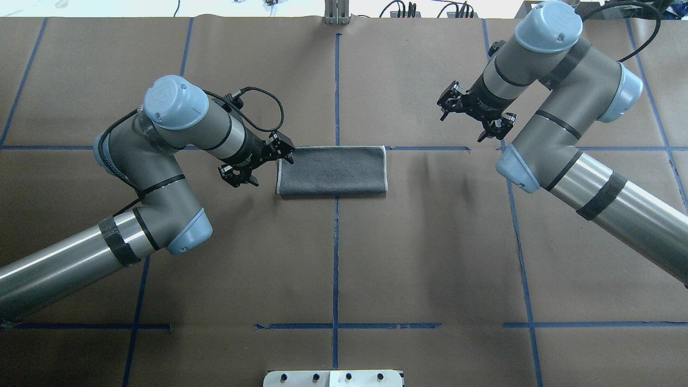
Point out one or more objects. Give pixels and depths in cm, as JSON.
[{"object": "white base mounting plate", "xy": [302, 378], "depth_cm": 70.6}, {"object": "aluminium frame post", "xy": [336, 12], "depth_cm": 99.0}]
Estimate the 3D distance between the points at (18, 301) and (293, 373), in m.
0.445
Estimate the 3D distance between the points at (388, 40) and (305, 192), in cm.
49.4
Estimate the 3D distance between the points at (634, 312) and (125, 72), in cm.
130.4
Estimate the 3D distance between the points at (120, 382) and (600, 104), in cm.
94.3
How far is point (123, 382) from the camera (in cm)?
71.3
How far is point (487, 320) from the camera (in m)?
0.763
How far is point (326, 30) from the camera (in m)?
1.023
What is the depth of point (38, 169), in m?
0.868
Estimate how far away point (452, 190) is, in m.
0.862
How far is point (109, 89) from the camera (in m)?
0.948
